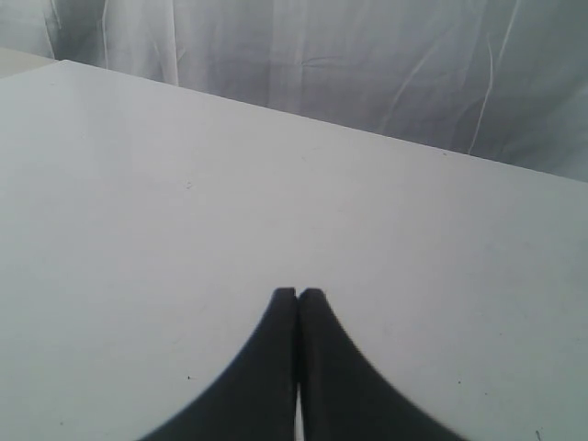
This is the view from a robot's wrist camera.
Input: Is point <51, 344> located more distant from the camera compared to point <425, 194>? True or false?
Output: false
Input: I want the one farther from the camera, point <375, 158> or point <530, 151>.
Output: point <530, 151>
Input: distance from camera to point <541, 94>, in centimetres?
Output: 71.1
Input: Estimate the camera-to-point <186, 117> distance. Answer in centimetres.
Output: 67.3
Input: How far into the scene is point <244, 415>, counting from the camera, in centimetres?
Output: 6.4
